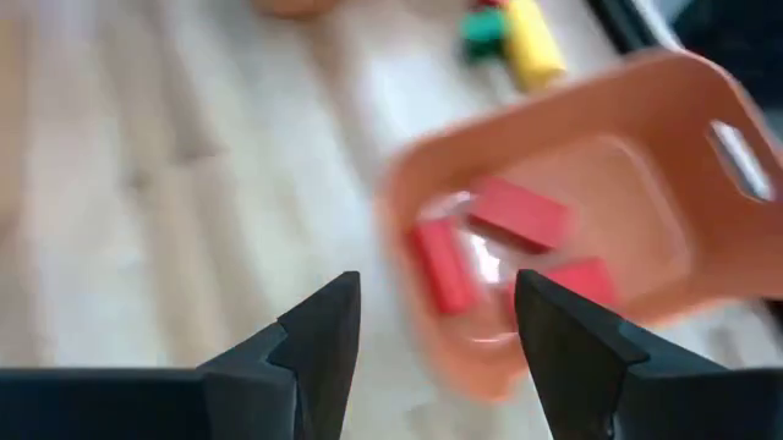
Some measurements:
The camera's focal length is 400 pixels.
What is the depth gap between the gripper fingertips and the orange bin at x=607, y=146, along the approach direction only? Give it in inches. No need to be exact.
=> 7
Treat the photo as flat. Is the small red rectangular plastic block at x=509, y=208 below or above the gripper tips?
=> above
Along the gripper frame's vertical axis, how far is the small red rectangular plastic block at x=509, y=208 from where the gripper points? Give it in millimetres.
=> down: 25
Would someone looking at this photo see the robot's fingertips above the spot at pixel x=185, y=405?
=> yes
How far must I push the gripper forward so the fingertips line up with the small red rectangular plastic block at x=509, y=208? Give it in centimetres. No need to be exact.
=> 14
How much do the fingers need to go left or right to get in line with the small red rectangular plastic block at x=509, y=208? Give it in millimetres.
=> right: 61
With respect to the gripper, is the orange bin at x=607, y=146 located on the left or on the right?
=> right
